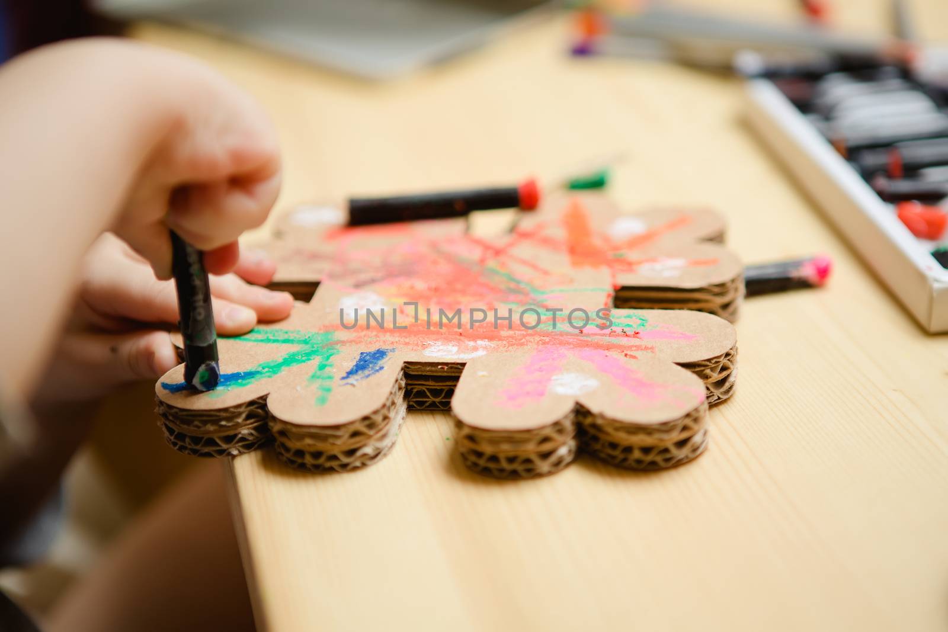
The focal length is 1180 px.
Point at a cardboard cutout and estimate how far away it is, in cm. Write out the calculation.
Location: (479, 341)
Endpoints: (161, 379), (734, 313)
Size in pixels = √((734 - 161)² + (379 - 313)²) = 577 px
True size ≈ 18.0 cm
Distance from the camera = focal length × true size / size in pixels = 1180 × 18.0 / 577 = 36.8 cm
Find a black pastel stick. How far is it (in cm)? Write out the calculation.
Location: (442, 204)
Endpoints: (349, 213), (538, 194)
Size in pixels = √((538 - 349)² + (213 - 194)²) = 190 px
True size ≈ 7.2 cm
Distance from the camera = focal length × true size / size in pixels = 1180 × 7.2 / 190 = 44.7 cm
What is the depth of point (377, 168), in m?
0.54
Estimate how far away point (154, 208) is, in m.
0.33
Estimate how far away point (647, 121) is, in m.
0.56
